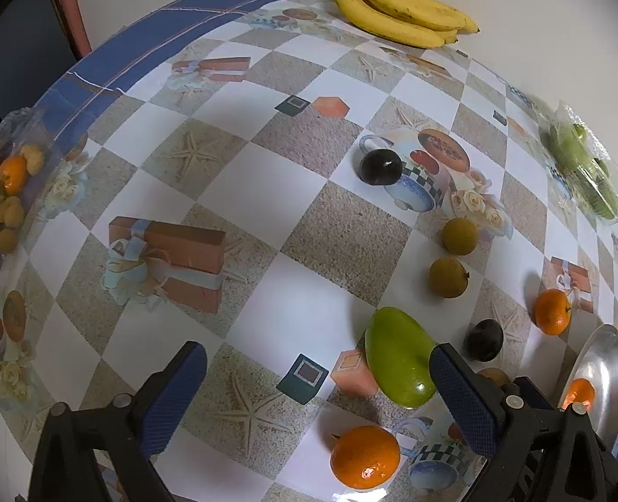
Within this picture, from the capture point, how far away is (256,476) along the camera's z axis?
4.44 inches

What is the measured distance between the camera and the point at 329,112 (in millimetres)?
201

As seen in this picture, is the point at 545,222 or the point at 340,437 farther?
the point at 545,222

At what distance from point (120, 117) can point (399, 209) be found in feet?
0.879

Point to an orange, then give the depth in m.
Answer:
(365, 456), 0.098 m

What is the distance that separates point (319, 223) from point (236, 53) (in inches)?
8.93

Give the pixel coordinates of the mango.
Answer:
(399, 370)

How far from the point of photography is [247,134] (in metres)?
0.188

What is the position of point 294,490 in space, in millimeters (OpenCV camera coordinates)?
(-10, 140, 111)

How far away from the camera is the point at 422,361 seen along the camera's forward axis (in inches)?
4.47

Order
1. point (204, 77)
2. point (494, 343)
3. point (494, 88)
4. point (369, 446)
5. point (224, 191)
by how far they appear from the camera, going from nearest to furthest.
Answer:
point (369, 446)
point (494, 343)
point (224, 191)
point (204, 77)
point (494, 88)

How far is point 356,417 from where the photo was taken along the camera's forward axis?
13.0 cm

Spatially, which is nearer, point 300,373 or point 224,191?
point 300,373

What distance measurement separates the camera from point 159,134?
0.184 m

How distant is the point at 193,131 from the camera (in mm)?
186

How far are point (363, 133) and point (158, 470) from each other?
281 millimetres

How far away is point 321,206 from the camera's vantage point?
0.172 meters

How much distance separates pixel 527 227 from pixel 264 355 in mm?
243

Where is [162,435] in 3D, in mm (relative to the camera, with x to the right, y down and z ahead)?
(-48, 58, 61)
